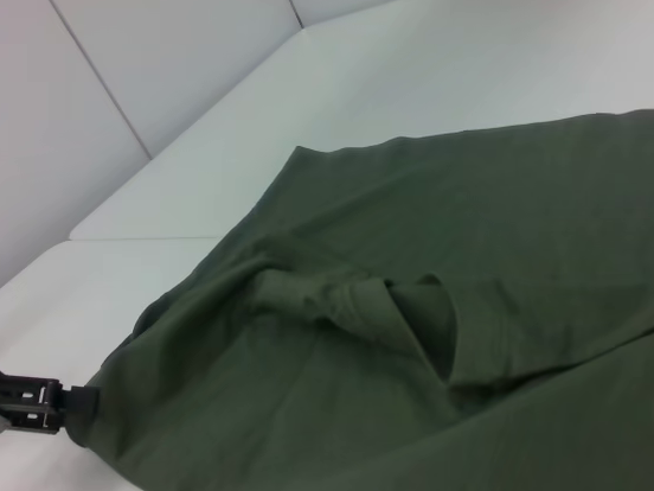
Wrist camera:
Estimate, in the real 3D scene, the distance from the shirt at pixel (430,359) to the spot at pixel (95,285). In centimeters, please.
46
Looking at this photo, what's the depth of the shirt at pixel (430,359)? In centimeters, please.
43
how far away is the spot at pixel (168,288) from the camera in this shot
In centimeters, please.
68
